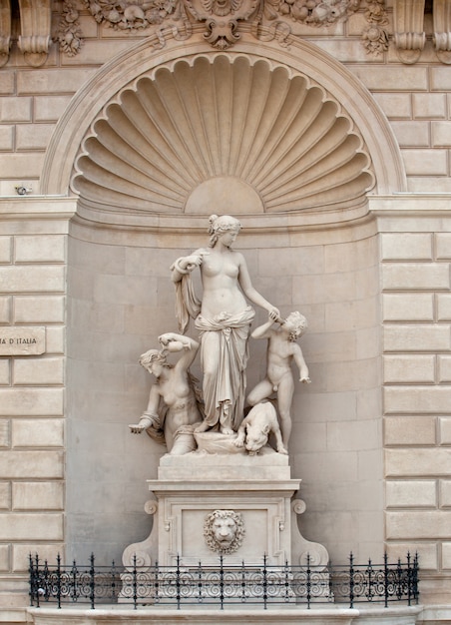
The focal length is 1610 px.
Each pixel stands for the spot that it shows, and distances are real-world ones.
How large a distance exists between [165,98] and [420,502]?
548 cm

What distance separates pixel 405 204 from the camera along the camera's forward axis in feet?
58.4

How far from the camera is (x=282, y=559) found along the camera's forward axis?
17328 millimetres

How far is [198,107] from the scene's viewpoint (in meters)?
18.8

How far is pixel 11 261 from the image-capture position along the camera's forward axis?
17844mm

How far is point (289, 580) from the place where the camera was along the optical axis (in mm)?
16781

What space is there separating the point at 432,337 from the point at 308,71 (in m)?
3.33

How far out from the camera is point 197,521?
17.5 meters

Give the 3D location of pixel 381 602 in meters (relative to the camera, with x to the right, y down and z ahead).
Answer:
(1.65, 3.06, 17.02)

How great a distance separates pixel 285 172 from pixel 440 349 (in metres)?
2.93

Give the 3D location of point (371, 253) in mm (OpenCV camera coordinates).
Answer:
(1658, -674, 18266)

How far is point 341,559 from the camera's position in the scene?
1805 centimetres

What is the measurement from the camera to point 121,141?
18656 millimetres

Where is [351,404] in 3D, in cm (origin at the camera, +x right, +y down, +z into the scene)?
(143, 105, 1827)

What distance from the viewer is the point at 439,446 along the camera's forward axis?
17.5 m

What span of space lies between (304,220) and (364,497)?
11.0ft

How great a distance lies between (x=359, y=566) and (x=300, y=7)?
20.7 feet

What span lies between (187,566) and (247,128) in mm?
5278
